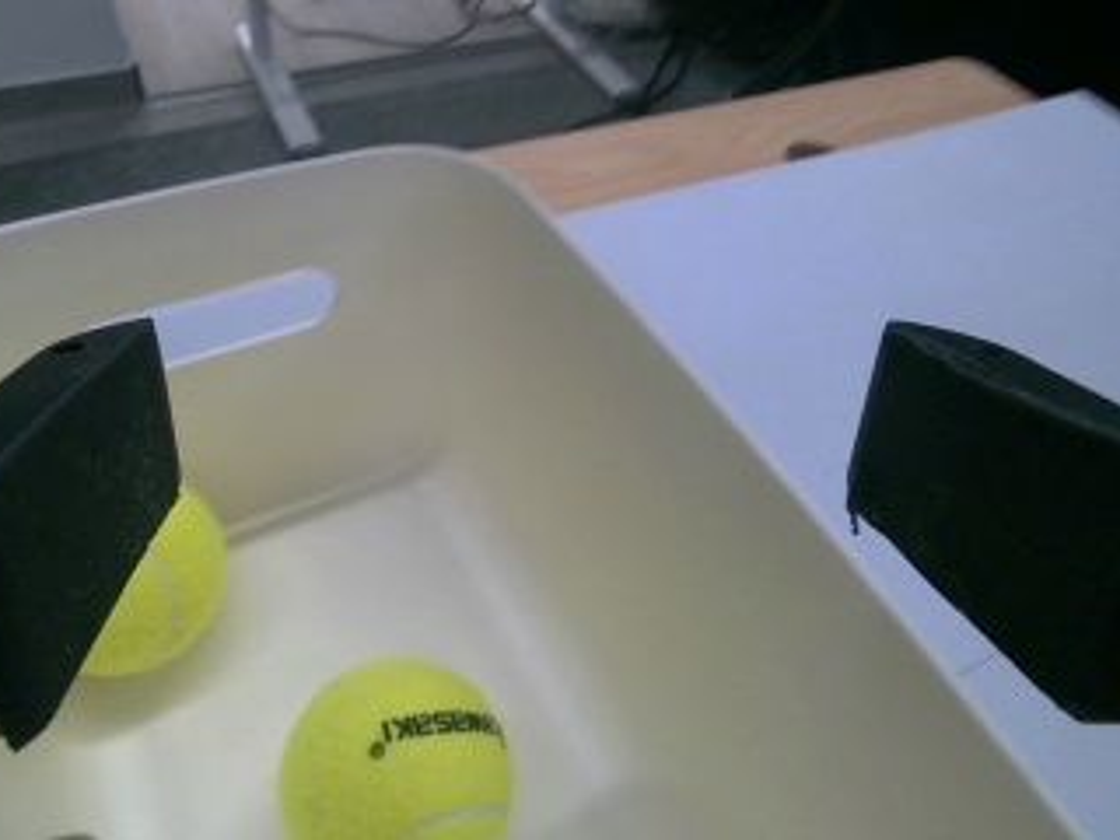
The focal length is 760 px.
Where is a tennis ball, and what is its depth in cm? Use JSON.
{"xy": [162, 610], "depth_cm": 24.5}
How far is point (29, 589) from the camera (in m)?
0.066
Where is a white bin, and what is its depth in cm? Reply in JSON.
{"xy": [505, 509], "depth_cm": 28.9}
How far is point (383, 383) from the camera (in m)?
0.288
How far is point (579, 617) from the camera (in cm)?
26.3
